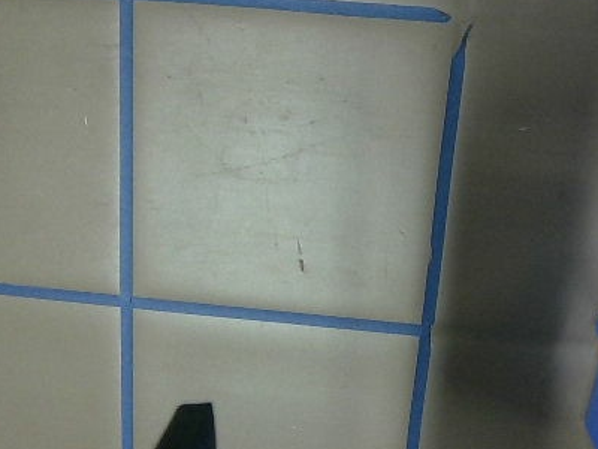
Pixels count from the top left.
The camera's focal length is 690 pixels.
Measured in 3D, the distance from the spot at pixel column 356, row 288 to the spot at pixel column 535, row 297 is 13.7 centimeters.
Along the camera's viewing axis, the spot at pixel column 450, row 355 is 54.1 centimeters out.
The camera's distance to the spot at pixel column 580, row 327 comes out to 51.8 centimeters.
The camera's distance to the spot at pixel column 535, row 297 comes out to 51.7 centimeters.
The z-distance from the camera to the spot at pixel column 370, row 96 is 49.5 centimeters.
